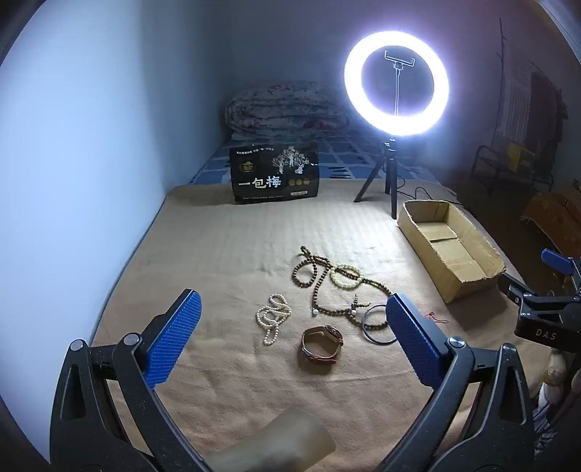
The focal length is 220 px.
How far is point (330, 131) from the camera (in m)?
1.21
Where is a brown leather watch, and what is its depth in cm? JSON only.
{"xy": [321, 345], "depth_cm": 29.5}
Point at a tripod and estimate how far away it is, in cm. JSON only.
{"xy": [396, 84], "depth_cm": 38.9}
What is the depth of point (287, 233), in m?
0.51
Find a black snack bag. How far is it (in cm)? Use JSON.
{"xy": [274, 173], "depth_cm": 58.3}
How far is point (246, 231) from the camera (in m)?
0.51
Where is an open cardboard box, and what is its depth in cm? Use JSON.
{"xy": [450, 247], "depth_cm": 43.6}
